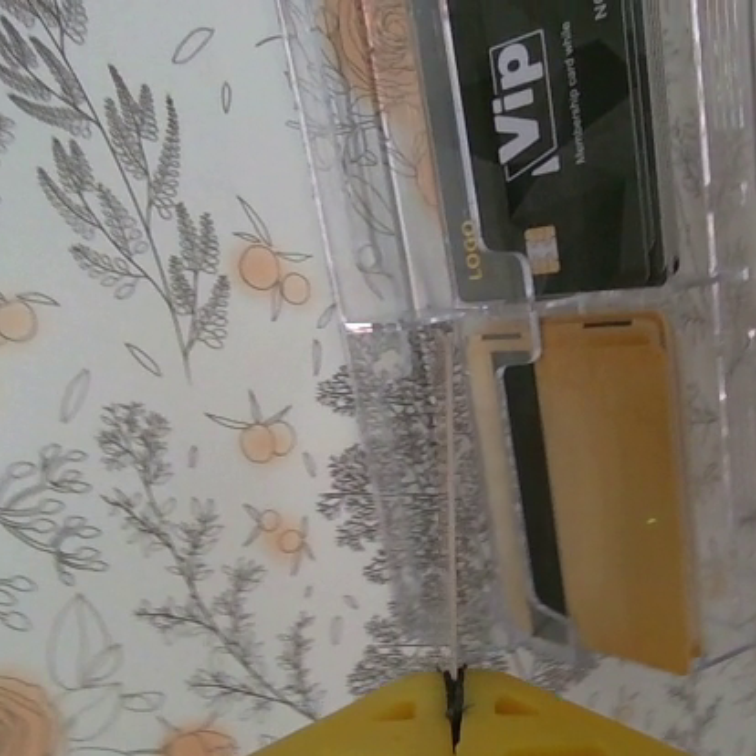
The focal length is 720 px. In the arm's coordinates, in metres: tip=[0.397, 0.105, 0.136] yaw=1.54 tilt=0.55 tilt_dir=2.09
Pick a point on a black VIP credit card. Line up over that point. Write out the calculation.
Black VIP credit card: pixel (561, 81)
Going straight down, the gripper lands at: (244, 506)
Gap right in the picture ~ 0.061 m
Gap up in the picture ~ 0.102 m
Picture right, in the arm's axes = (cos(yaw), sin(yaw)) = (cos(1.54), sin(1.54)) = (0.031, 1.000)
Picture up, in the arm's axes = (-sin(yaw), cos(yaw)) = (-1.000, 0.031)
Move = gap right * picture right + gap up * picture up = 0.061 * (0.031, 1.000) + 0.102 * (-1.000, 0.031) = (-0.100, 0.064) m
Target = tip + move = (0.397, 0.105) + (-0.100, 0.064) = (0.297, 0.169) m
Length of the move = sqrt((-0.100)**2 + 0.064**2) = 0.119 m
Lined up before the move (within 0.02 m)? 0.119 >= 0.02, so no
